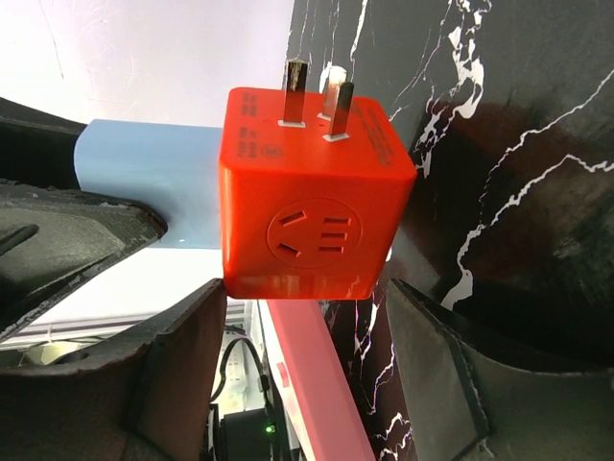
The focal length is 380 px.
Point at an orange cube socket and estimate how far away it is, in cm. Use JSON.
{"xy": [312, 202], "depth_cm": 11.0}
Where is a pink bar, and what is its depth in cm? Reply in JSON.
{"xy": [333, 424], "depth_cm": 19.4}
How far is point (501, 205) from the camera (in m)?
0.108
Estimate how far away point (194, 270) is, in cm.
69.0
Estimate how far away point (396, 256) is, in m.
0.167
